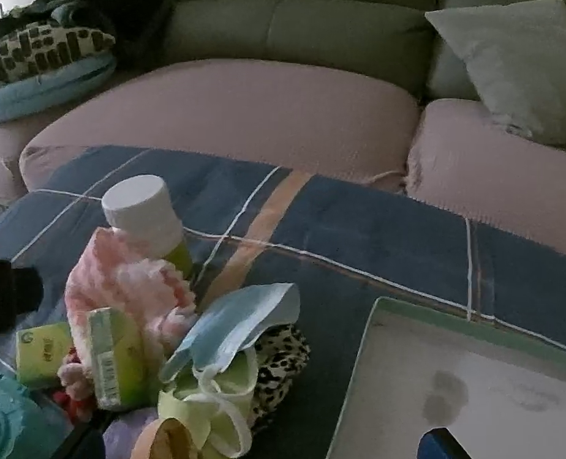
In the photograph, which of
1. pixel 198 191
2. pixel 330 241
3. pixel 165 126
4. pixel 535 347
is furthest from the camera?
pixel 165 126

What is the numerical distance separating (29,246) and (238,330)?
28.3 centimetres

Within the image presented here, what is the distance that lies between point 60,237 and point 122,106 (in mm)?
436

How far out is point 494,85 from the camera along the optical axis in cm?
65.9

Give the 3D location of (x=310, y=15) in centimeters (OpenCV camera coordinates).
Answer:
(8.1, -58.0, 89.1)

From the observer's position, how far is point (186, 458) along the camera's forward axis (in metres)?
0.141

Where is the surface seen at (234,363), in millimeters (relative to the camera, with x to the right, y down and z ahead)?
(-27, 75, 200)

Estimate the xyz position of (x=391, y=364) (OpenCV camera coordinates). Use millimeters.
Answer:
(79, 93, 250)

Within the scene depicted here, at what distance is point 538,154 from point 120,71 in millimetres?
1069

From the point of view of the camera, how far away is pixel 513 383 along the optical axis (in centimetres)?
23.4

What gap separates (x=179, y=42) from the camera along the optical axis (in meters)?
1.003

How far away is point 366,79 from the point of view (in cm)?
83.8

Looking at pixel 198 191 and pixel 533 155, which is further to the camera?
pixel 533 155

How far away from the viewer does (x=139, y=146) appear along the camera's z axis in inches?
21.92

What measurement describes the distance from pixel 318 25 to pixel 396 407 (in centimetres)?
93.4

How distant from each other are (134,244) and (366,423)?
203 millimetres

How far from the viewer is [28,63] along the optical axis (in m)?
0.772

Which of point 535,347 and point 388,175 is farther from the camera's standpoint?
point 388,175

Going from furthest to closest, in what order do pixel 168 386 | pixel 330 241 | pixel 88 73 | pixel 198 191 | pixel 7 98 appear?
pixel 88 73 > pixel 7 98 > pixel 198 191 > pixel 330 241 > pixel 168 386

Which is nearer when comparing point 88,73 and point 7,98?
point 7,98

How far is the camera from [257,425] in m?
0.198

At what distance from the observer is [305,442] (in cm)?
20.8

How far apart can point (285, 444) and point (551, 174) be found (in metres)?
0.598
